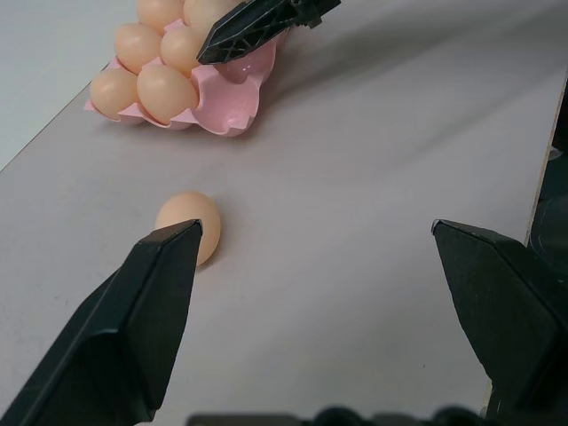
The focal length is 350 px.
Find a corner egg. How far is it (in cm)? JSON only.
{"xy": [166, 93], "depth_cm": 24.6}
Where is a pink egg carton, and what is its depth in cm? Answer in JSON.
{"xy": [225, 111], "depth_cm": 26.6}
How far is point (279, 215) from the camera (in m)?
0.226
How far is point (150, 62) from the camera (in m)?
0.276
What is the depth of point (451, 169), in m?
0.227
